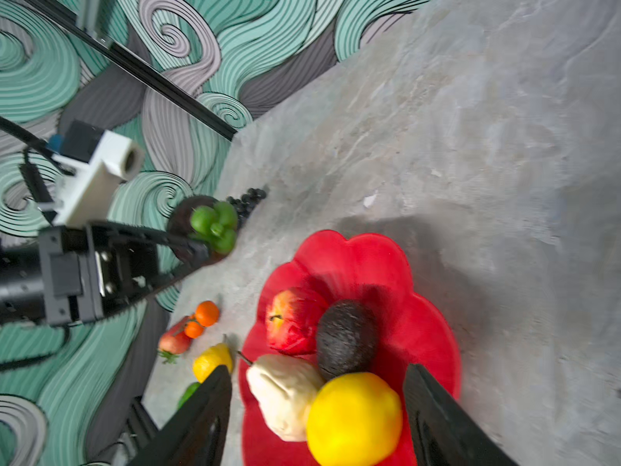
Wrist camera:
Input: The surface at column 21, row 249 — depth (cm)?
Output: roughly 19.9 centimeters
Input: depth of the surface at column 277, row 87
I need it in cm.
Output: roughly 65.8 centimeters
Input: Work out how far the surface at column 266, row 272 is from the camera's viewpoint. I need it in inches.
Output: roughly 17.7 inches
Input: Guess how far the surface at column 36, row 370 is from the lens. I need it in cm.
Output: roughly 55.9 centimeters
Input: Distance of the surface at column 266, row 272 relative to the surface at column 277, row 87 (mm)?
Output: roughly 456 millimeters
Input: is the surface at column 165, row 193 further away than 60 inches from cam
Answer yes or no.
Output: no
